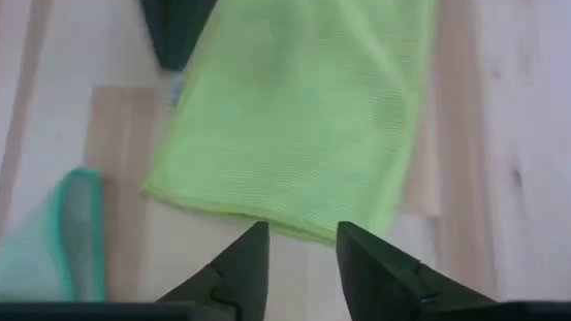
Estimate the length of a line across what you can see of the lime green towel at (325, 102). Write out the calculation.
Actual span: about 14.9 cm
Endpoints: (192, 71), (415, 124)
Apparent span = sqrt((415 - 192)^2 + (124 - 71)^2) = 229 px
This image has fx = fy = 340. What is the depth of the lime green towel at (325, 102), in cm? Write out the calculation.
Distance = focal length * actual span / apparent span = 340 * 14.9 / 229 = 22.1 cm
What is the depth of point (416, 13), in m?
0.238
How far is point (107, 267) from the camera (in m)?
0.185
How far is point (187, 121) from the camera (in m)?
0.204
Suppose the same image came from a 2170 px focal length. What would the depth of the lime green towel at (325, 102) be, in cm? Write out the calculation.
Distance = focal length * actual span / apparent span = 2170 * 14.9 / 229 = 141.2 cm
